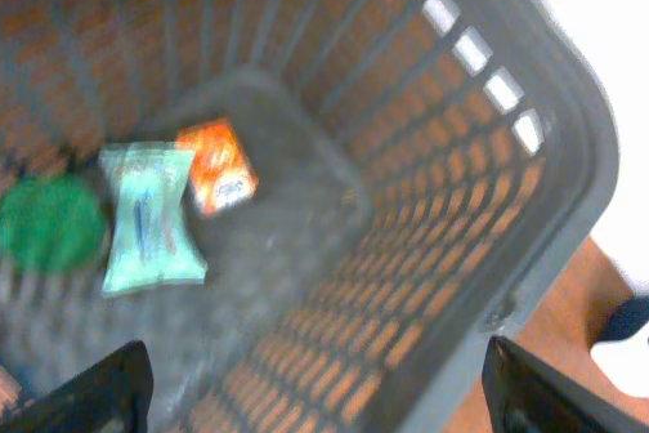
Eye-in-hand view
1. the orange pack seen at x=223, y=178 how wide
~0.058 m.
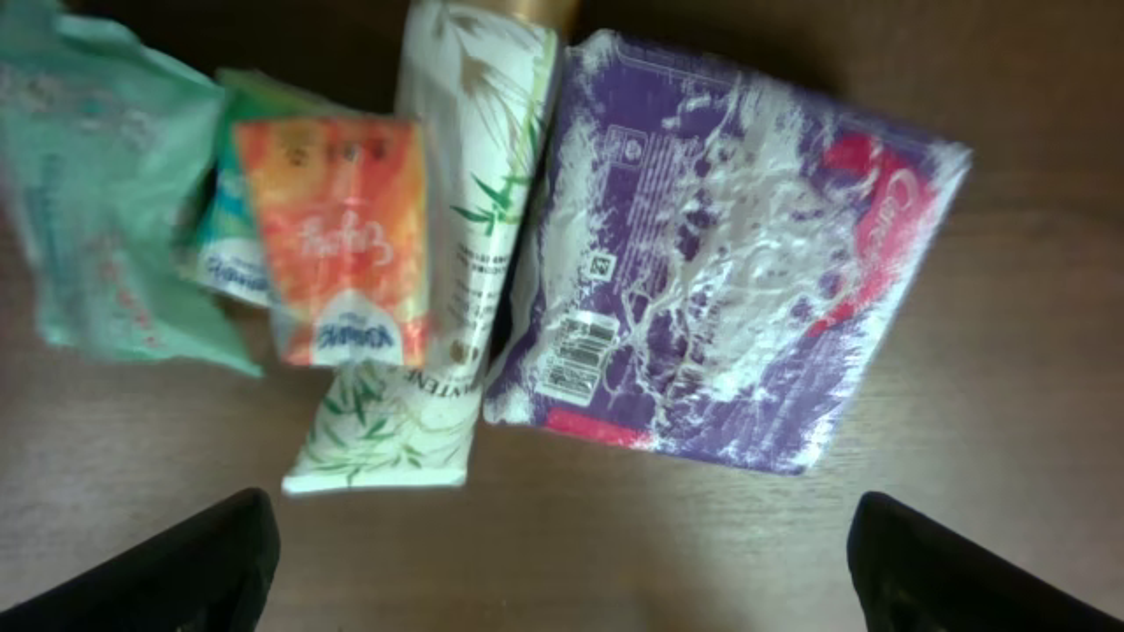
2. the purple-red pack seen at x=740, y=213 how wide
~0.116 m.
